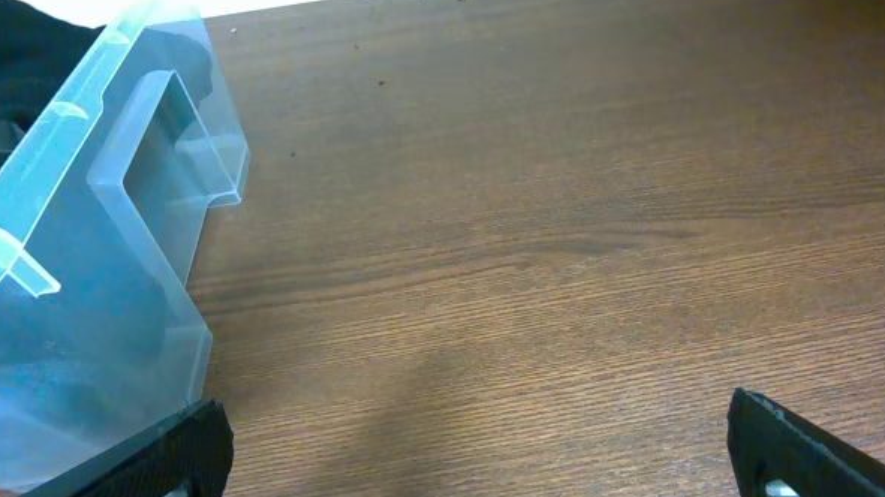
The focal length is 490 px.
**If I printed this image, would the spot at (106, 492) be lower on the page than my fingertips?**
yes

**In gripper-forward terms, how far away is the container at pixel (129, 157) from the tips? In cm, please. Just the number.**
12.1

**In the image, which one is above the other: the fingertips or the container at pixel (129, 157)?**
the container at pixel (129, 157)

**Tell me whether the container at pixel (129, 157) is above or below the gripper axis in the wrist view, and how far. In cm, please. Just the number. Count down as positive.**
-2.3

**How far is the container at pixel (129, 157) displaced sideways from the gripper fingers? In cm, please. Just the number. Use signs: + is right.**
-13.5

